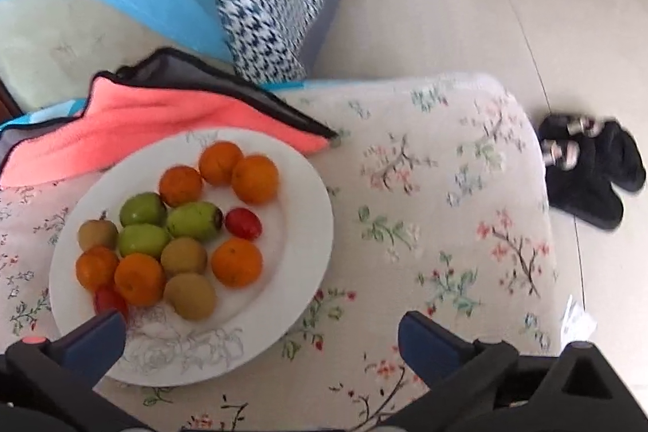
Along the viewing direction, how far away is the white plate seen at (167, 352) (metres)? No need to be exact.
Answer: About 0.23 m.
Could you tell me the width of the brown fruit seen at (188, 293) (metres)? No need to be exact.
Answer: About 0.03 m.
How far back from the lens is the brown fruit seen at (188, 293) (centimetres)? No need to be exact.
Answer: About 24 cm.
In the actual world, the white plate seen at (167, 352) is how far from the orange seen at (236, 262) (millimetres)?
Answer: About 67 mm.
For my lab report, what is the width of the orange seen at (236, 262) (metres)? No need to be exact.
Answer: About 0.03 m.
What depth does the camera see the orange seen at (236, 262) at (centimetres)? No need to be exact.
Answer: About 24 cm.
